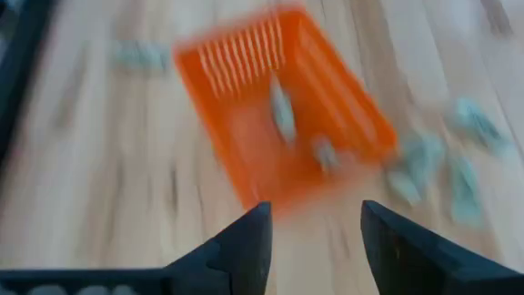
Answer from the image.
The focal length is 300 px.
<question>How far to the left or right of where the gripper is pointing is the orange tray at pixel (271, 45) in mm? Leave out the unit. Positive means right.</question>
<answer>-30</answer>
